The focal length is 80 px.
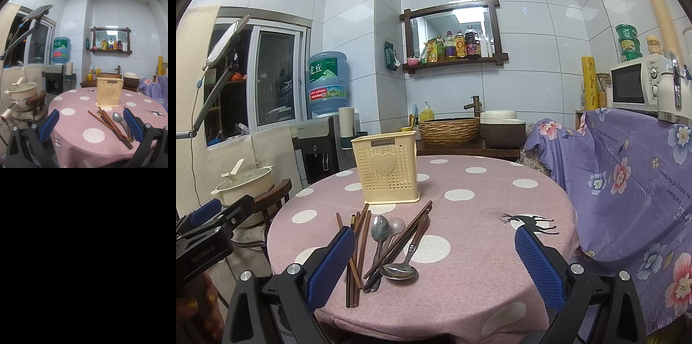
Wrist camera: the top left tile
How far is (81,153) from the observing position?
15.8 centimetres

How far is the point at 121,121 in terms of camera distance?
0.890 feet

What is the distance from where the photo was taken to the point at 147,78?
85.3 centimetres

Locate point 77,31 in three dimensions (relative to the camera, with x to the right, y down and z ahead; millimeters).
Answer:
(-132, -862, 1083)

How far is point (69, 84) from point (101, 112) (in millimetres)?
894

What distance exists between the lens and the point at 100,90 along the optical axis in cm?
40.1

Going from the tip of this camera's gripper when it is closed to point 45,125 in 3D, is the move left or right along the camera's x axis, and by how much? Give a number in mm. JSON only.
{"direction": "left", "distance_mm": 54}

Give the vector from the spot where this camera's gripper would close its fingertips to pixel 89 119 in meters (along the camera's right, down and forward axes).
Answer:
(0.010, 0.108, 0.179)

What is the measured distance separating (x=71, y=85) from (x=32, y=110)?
80.7 centimetres

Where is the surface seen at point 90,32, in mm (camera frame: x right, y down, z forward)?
(101, -1009, 1312)

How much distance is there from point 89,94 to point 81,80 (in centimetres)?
59.5

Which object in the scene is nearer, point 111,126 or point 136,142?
point 136,142

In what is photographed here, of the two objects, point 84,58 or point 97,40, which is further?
point 97,40

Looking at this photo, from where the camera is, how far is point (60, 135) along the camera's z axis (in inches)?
8.16

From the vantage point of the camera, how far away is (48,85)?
3.611 ft

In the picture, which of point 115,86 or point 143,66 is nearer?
point 115,86

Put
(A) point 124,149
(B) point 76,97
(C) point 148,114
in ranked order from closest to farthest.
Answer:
(A) point 124,149
(C) point 148,114
(B) point 76,97

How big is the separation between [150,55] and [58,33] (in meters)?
1.796

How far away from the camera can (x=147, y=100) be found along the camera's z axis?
457 millimetres

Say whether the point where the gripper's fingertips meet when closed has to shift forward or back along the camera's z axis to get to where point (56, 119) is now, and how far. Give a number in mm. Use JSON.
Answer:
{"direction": "back", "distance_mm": 31}

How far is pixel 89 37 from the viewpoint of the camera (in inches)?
51.74

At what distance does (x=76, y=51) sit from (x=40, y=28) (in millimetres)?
732

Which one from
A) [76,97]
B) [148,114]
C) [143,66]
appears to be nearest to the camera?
[148,114]

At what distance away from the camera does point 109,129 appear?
23.6 centimetres

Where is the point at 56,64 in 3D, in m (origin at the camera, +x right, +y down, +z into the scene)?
(-0.397, -0.279, 1.057)

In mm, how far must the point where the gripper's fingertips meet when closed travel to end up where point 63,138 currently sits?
165

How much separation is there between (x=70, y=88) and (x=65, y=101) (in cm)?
76.0
